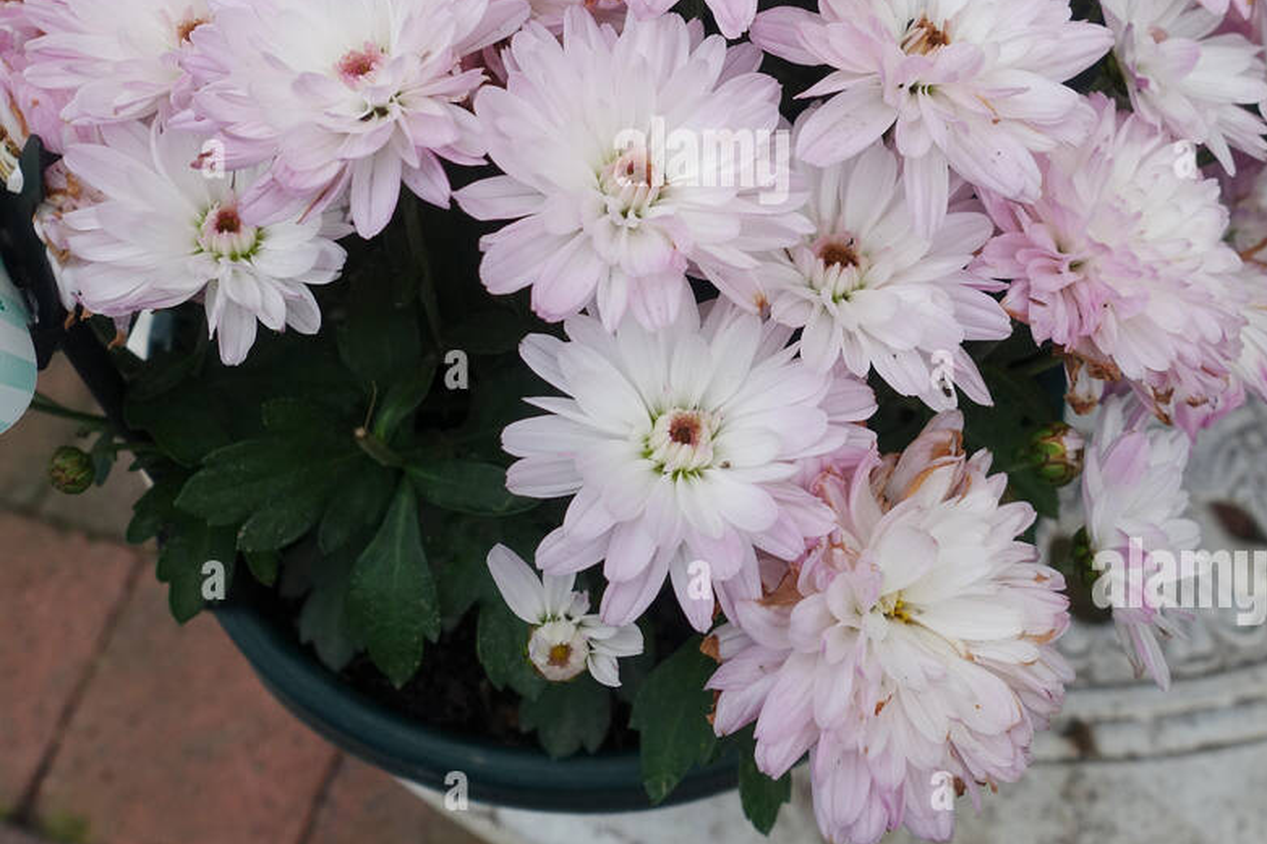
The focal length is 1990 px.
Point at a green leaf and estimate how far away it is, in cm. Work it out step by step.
Position in the image: (394, 590)
Edges: (392, 681), (402, 480)
Apparent span = √((402 − 392)² + (681 − 480)²) = 201 px
Actual span ≈ 4.3 cm
Depth = focal length × actual span ÷ apparent span = 1990 × 4.3 ÷ 201 = 42.6 cm
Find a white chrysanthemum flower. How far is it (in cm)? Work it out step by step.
Position in the image: (901, 650)
Edges: (820, 830), (982, 456)
Apparent span = √((982 − 820)² + (830 − 456)²) = 408 px
Actual span ≈ 7.6 cm
Depth = focal length × actual span ÷ apparent span = 1990 × 7.6 ÷ 408 = 37.1 cm
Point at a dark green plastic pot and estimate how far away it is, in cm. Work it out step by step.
Position in the image: (444, 745)
Edges: (214, 616), (720, 791)
Apparent span = √((720 − 214)² + (791 − 616)²) = 535 px
Actual span ≈ 13.1 cm
Depth = focal length × actual span ÷ apparent span = 1990 × 13.1 ÷ 535 = 48.7 cm
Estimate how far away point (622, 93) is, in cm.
35.9
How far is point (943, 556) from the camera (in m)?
0.379
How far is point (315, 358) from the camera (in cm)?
44.9
